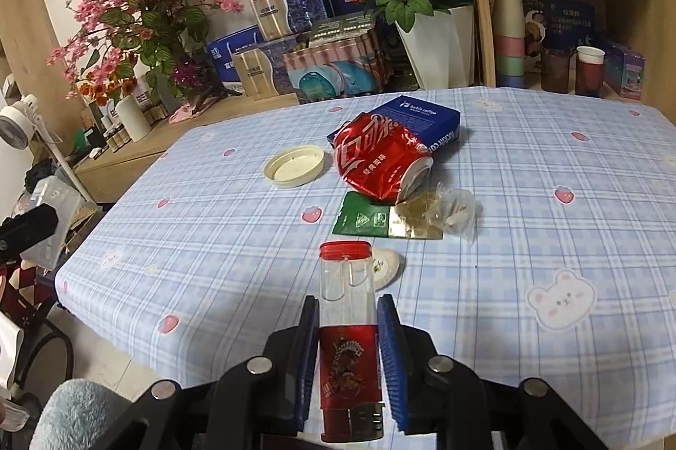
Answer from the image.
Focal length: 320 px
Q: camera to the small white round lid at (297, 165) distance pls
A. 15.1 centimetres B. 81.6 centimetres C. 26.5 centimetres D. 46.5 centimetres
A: D
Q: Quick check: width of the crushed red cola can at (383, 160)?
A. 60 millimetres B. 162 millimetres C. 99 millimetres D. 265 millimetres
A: C
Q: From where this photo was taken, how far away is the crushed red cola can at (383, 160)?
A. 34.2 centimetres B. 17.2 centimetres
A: A
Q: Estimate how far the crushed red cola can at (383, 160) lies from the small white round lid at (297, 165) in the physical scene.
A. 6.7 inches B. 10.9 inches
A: A
